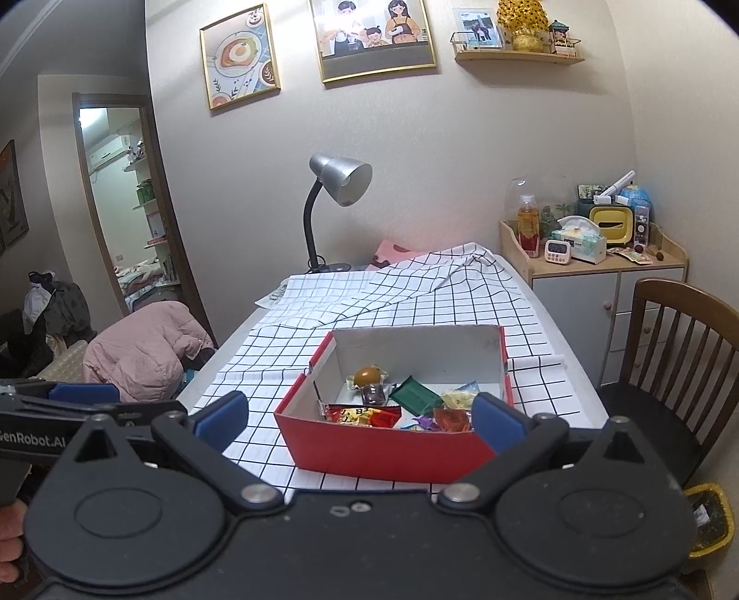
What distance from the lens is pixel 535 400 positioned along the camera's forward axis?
0.471 m

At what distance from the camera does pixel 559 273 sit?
0.812 meters

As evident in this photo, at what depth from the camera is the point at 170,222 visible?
8.331 feet

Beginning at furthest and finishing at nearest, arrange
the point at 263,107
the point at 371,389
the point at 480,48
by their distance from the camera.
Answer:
1. the point at 263,107
2. the point at 480,48
3. the point at 371,389

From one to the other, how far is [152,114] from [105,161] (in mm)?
2649

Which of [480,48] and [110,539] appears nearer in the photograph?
[110,539]

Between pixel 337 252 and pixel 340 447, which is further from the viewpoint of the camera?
pixel 337 252

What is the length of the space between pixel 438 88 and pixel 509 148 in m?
0.310

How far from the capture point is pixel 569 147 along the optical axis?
3.066ft

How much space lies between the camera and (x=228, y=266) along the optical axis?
52.53 inches

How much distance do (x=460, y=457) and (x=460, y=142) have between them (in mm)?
1006

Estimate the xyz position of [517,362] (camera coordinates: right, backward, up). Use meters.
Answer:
(0.260, -0.542, -0.082)

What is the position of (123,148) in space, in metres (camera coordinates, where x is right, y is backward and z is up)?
(-3.365, -3.517, 2.320)

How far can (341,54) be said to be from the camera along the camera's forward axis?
2.991 ft

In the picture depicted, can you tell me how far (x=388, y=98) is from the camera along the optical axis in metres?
0.977

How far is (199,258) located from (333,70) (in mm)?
920

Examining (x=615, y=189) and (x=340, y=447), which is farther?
(x=615, y=189)

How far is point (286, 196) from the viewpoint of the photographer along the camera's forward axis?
1.174m

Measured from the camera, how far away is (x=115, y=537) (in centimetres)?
3.6

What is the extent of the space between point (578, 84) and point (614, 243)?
0.577 meters

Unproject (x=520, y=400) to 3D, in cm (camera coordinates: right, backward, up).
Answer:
(24.0, -48.0, -13.2)

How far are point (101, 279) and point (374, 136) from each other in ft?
6.453

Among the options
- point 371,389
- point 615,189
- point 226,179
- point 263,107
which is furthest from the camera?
point 226,179
